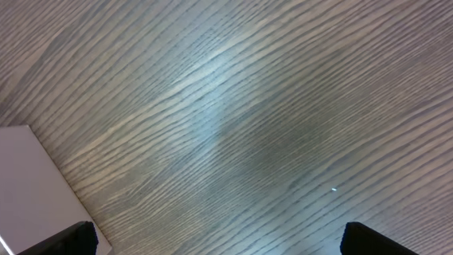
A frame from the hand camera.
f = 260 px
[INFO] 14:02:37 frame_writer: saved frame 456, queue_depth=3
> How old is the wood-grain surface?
Can't tell from the photo
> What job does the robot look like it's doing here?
No clear task; nothing is being held
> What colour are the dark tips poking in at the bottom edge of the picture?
The tips at the bottom edge are black.
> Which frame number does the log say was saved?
The log says frame 456 was saved.
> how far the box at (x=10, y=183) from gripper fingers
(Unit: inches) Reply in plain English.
I'd put it at 10.0 inches.
